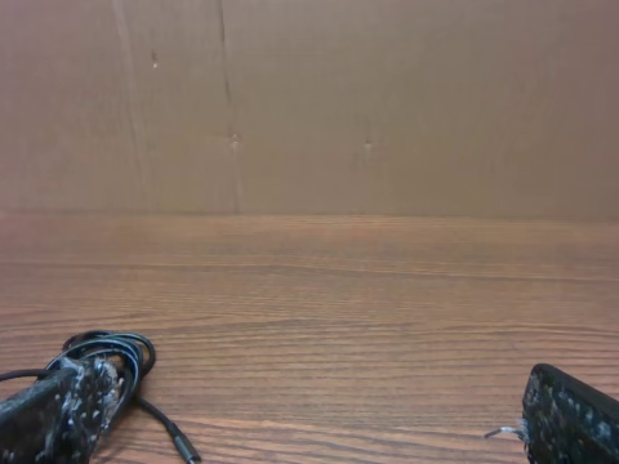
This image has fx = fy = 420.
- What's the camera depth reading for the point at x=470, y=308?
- approx. 416 mm
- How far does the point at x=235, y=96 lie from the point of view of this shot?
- approx. 582 mm
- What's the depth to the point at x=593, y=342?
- approx. 365 mm
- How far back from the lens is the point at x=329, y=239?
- approx. 560 mm
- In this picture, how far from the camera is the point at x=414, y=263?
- approx. 497 mm
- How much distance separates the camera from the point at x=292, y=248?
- approx. 541 mm
